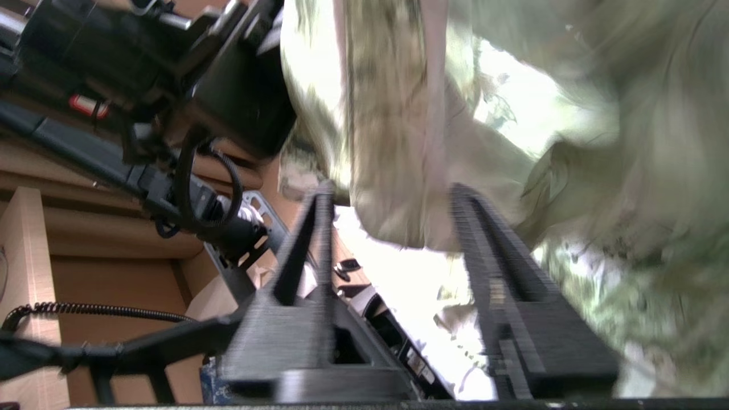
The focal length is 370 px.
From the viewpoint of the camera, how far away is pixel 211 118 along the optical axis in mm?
183

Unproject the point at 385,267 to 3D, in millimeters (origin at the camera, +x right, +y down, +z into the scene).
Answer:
(29, 92, 559)

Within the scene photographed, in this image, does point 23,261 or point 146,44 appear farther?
point 23,261

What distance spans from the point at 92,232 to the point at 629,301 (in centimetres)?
181.6

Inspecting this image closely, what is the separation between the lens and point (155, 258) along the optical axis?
1.770 m

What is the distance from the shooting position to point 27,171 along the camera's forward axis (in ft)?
3.873

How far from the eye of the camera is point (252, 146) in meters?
0.194

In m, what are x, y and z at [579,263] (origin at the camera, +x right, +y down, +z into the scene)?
(0.240, 0.064, 0.409)

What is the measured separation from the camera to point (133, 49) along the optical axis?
8.36 inches

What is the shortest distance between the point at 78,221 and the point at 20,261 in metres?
0.507

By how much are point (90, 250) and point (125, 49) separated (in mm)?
1735

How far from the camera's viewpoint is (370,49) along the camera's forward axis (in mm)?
135

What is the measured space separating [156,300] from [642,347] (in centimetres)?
181.0

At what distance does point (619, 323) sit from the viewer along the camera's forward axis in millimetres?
379

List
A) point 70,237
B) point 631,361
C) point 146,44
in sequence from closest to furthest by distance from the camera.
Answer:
1. point 146,44
2. point 631,361
3. point 70,237

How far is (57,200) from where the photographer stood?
1363 mm

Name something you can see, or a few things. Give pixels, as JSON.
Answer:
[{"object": "shirt", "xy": [392, 143]}]

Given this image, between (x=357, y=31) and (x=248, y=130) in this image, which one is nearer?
(x=357, y=31)
